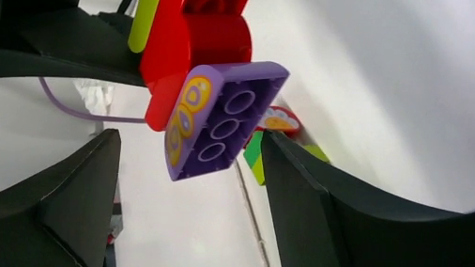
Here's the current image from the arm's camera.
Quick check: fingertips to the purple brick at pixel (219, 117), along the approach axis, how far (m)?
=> about 0.006 meters
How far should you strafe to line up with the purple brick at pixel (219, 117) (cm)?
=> right by 1.2 centimeters
